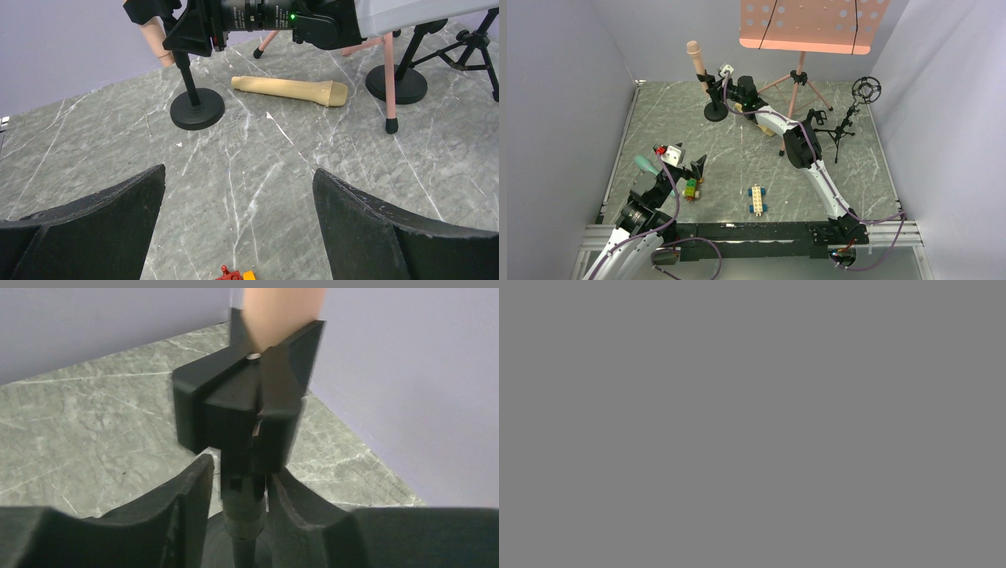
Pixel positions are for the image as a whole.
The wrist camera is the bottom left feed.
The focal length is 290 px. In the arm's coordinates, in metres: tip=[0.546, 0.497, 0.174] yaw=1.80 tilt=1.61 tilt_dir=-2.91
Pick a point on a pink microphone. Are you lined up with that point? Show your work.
Pink microphone: pixel (284, 304)
Spot straight below the gripper: (238, 460)
Offset right in the image ≈ 0.019 m
Offset up in the image ≈ 0.018 m
Image right, in the arm's axes = (cos(yaw), sin(yaw)) = (cos(1.80), sin(1.80)) = (-0.227, 0.974)
Image up, in the arm's axes = (-sin(yaw), cos(yaw)) = (-0.974, -0.227)
Move = offset right × image right + offset up × image up = 0.019 × (-0.227, 0.974) + 0.018 × (-0.974, -0.227) = (-0.022, 0.014) m
New position = tip + move = (0.546, 0.497) + (-0.022, 0.014) = (0.524, 0.511) m
Distance to move = √((-0.022)² + 0.014²) = 0.026 m
Lined up (within 0.02 m)? 0.026 ≥ 0.02, so no
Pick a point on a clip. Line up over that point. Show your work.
Clip: pixel (247, 409)
Spot straight below the gripper: (238, 460)
Offset right in the image ≈ 0.005 m
Offset up in the image ≈ -0.028 m, after correcting for the viewing angle (in raw pixels, the point is above the landing spot)
Image right, in the arm's axes = (cos(yaw), sin(yaw)) = (cos(1.80), sin(1.80)) = (-0.227, 0.974)
Image up, in the arm's axes = (-sin(yaw), cos(yaw)) = (-0.974, -0.227)
Move = offset right × image right + offset up × image up = 0.005 × (-0.227, 0.974) + (-0.028) × (-0.974, -0.227) = (0.026, 0.011) m
New position = tip + move = (0.546, 0.497) + (0.026, 0.011) = (0.572, 0.508) m
Distance to move = √(0.026² + 0.011²) = 0.028 m
Already lined up (within 0.02 m)? 0.028 ≥ 0.02, so no
